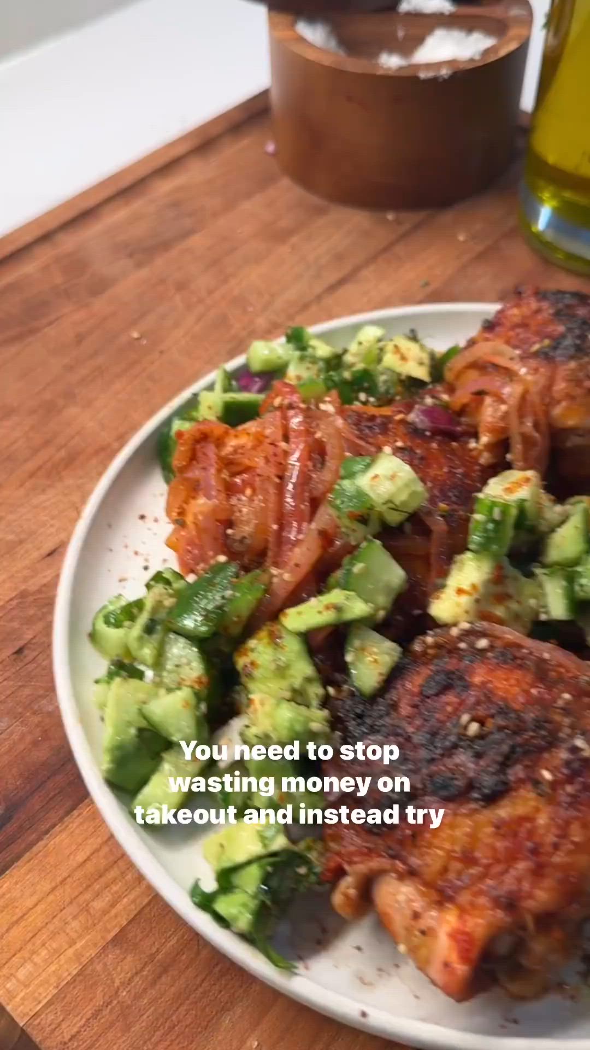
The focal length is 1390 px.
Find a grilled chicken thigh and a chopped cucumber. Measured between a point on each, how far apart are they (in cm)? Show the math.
Grilled chicken thigh: at (440, 508), depth ~ 38.1 cm
Chopped cucumber: at (129, 735), depth ~ 35.3 cm
Difference across the image ~ 10.0 cm
Depth difference = 38.1 - 35.3 = 2.8 cm
Total distance = sqrt(difference across the image**2 + depth difference**2) = sqrt(10.0**2 + 2.8**2) = 10.4 cm
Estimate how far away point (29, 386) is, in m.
0.509
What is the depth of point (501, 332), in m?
0.415
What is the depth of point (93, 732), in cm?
36.6
